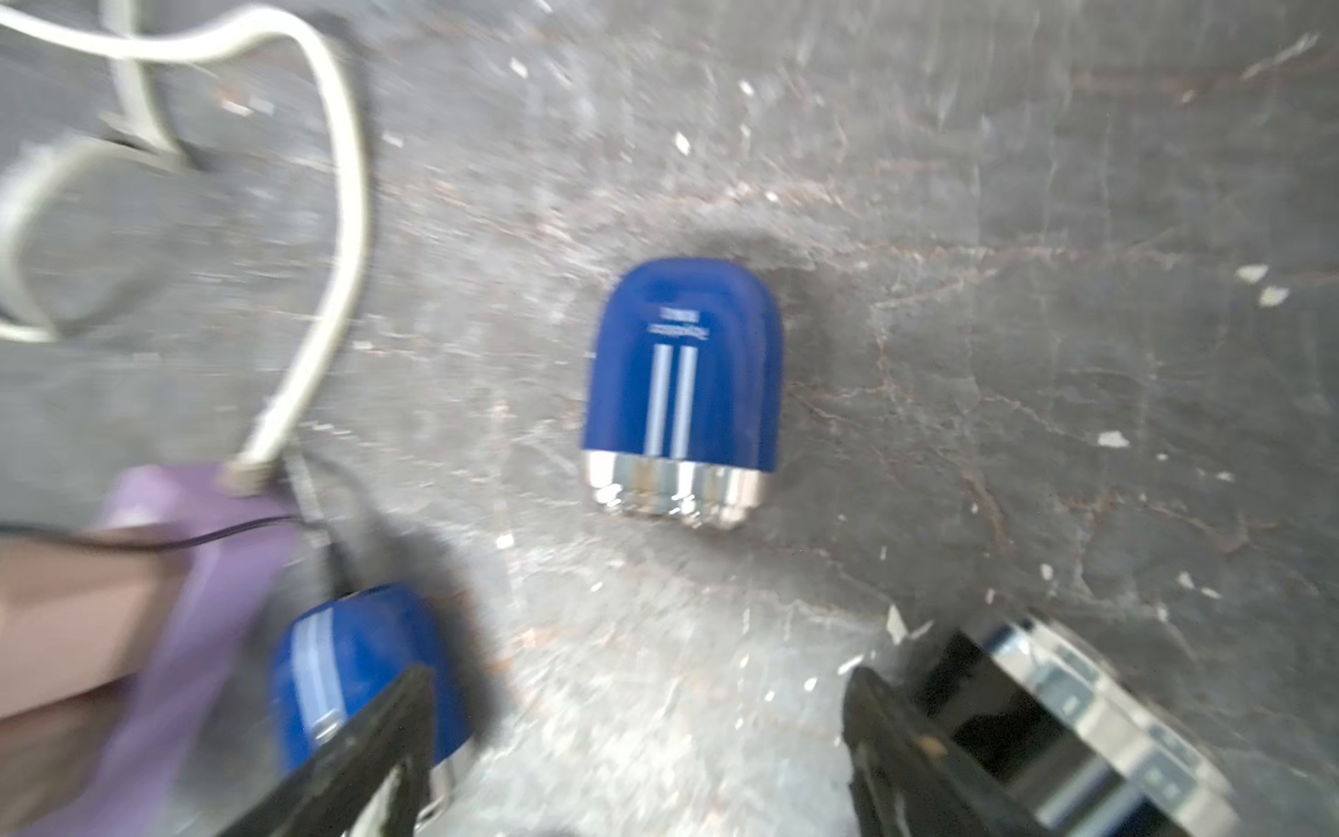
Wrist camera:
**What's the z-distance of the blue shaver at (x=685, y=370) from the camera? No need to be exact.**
13 centimeters.

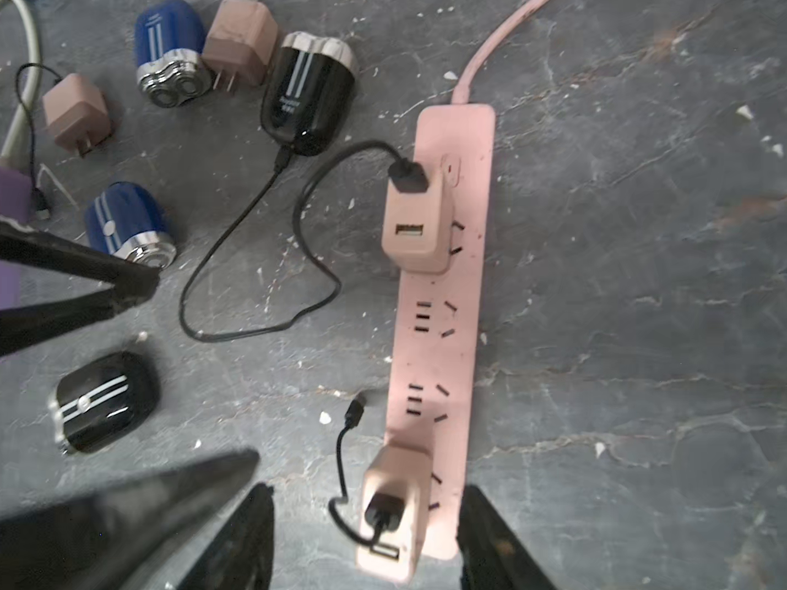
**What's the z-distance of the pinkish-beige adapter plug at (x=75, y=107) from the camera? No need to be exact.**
29 centimeters.

